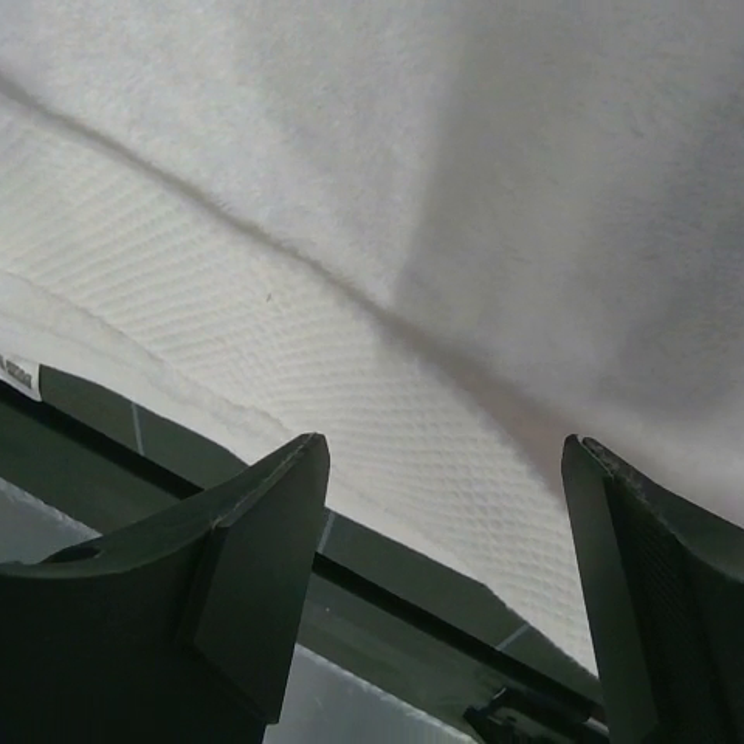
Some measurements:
The side of the gripper that the care label is on is the left.
Only counting the approach direction, the care label is forward of the fingertip plane by 4 inches.
The straight-line distance between the gripper tips and the cloth at [444, 236] is 2 inches.
